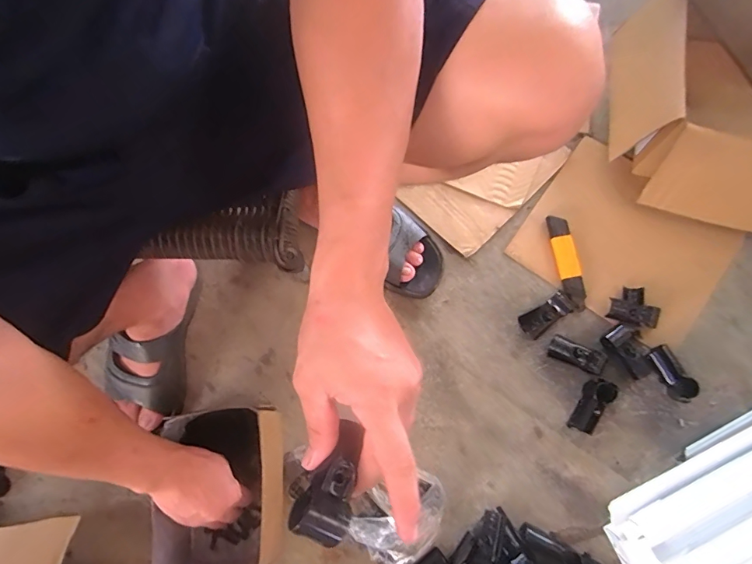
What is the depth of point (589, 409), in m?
0.61
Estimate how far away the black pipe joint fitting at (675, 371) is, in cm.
63.5
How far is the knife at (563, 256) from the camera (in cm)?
68.3
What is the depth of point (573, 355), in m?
0.64
